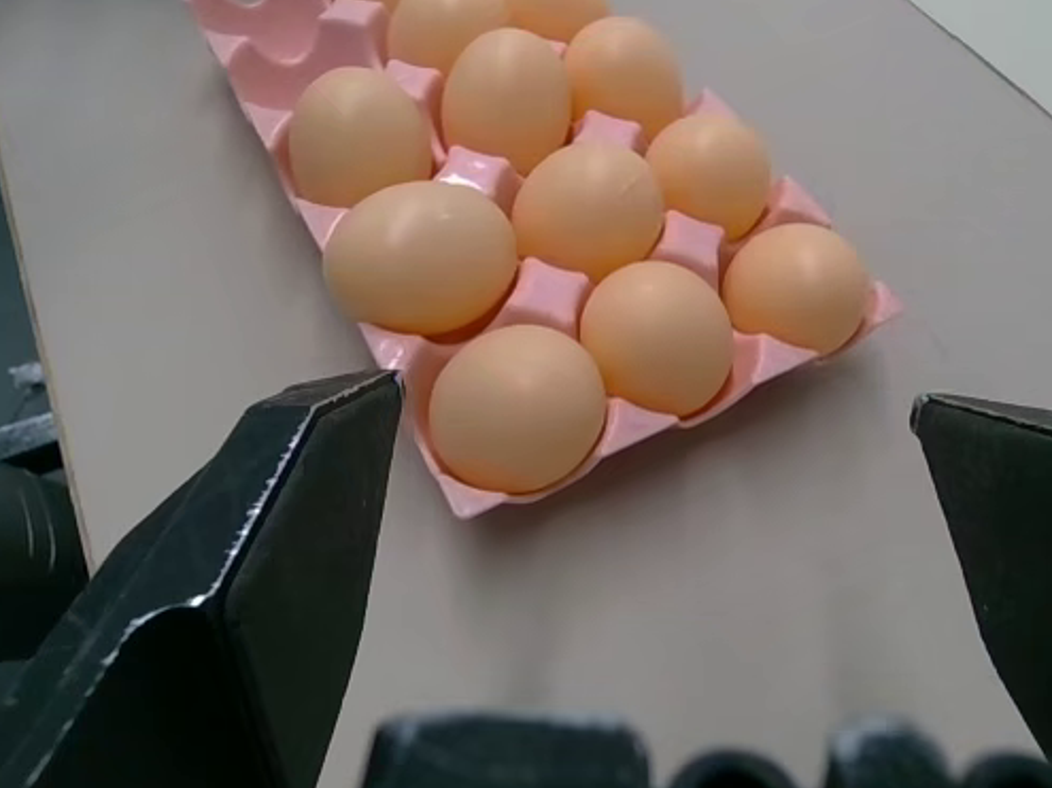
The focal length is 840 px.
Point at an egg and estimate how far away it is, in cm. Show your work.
Location: (517, 400)
Opposite edges: (430, 409), (604, 409)
Size in pixels = 604 - 430 = 174 px
True size ~ 4.2 cm
Depth = focal length * true size / size in pixels = 840 * 4.2 / 174 = 20.3 cm
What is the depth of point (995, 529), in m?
0.086
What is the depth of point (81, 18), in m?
0.329
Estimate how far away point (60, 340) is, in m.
0.236
